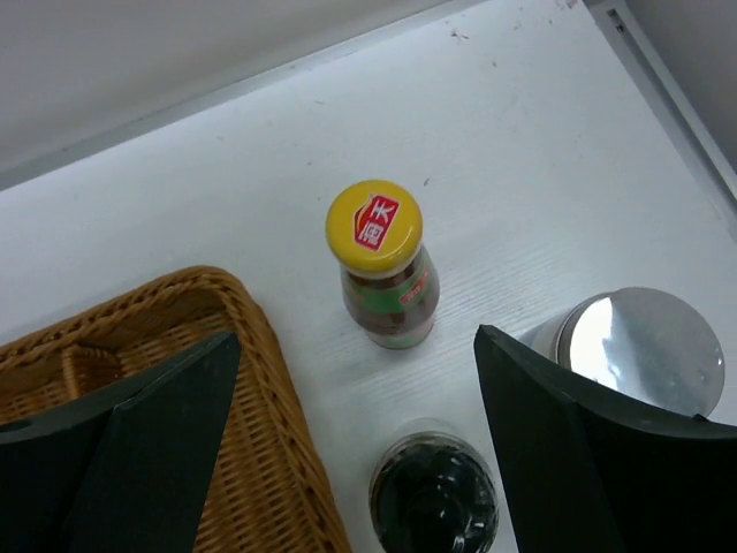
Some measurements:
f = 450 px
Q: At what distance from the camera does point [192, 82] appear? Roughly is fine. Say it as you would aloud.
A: forty-one centimetres
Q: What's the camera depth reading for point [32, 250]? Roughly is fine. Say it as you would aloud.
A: thirty-eight centimetres
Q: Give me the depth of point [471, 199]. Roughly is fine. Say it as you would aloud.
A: thirty-five centimetres
